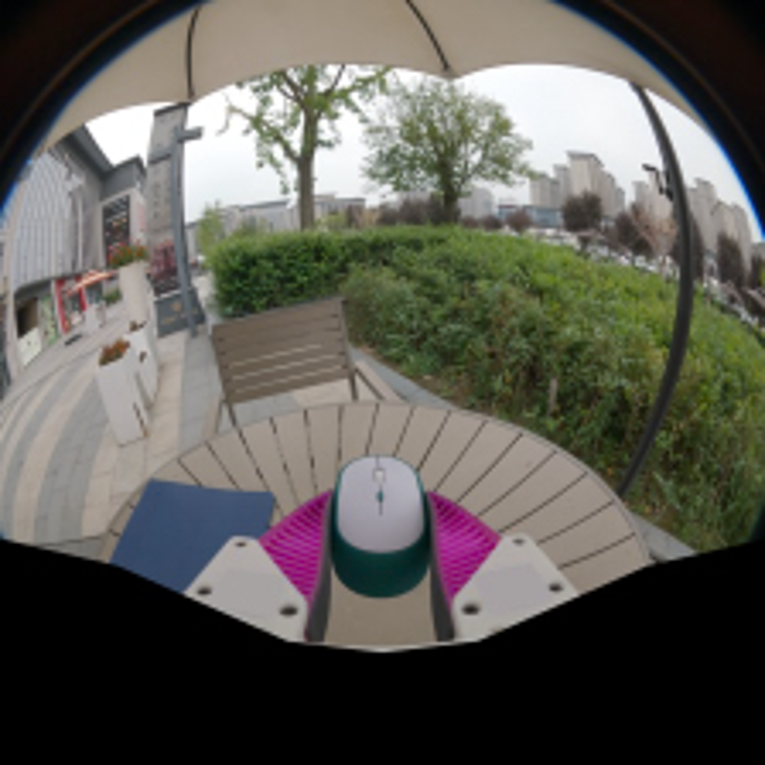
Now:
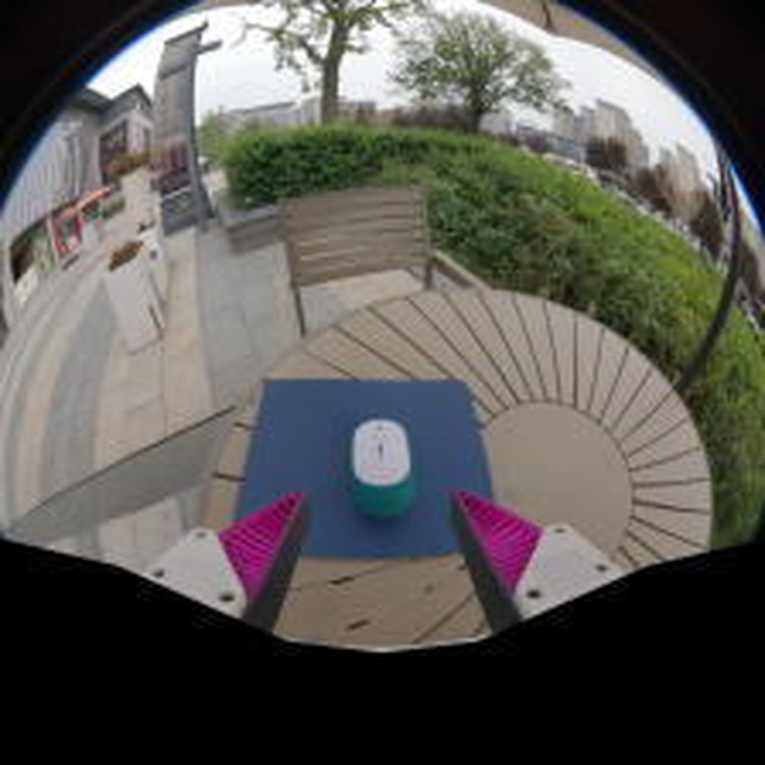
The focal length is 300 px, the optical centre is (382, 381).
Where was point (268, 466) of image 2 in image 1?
[135, 533]
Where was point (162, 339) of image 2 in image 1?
[146, 438]
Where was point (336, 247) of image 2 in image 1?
[261, 366]
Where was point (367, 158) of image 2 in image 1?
[338, 264]
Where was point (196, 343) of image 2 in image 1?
[174, 445]
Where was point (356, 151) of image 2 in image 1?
[328, 258]
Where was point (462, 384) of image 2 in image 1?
[272, 495]
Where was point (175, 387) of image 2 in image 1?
hidden
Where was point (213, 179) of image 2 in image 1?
[204, 282]
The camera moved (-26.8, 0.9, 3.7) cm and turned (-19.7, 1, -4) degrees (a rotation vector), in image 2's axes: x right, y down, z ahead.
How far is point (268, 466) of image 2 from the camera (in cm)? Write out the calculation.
Same point in image 1: (135, 533)
Lens distortion: too large to triangulate
Depth ~ 28.7 cm
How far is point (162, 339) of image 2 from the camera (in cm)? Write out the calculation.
Same point in image 1: (146, 438)
Lens distortion: too large to triangulate
Depth ~ 156.7 cm
